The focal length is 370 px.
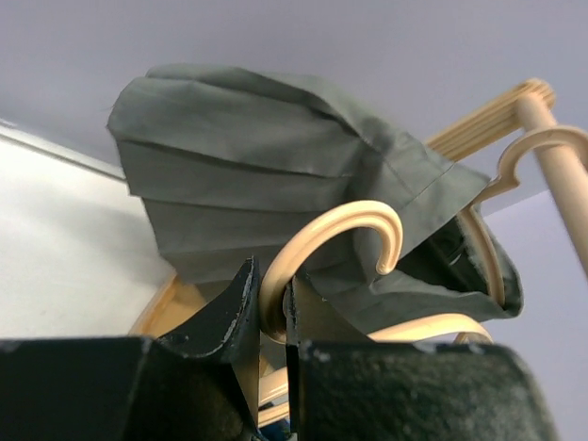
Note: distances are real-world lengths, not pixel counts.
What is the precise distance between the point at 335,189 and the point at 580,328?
0.713m

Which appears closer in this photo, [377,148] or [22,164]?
[377,148]

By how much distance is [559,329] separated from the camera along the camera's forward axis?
789mm

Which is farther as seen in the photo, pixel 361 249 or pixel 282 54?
pixel 282 54

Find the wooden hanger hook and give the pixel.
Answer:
(353, 224)

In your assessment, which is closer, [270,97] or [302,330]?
[302,330]

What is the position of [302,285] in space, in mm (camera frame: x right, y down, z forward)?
(2, 19, 110)

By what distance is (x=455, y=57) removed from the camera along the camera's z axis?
1.734 feet

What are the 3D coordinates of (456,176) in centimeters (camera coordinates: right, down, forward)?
(15.4, -4.1, 35.1)

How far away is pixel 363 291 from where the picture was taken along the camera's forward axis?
0.517m

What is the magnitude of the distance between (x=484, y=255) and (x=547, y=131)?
0.163m

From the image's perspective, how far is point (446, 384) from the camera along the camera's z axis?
31 millimetres

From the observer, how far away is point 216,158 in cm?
38.1

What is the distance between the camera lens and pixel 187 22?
465 millimetres

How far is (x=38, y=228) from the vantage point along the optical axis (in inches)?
20.94

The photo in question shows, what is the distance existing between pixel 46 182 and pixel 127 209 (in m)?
0.128

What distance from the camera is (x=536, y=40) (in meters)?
0.512

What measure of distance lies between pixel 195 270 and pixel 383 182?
0.952ft
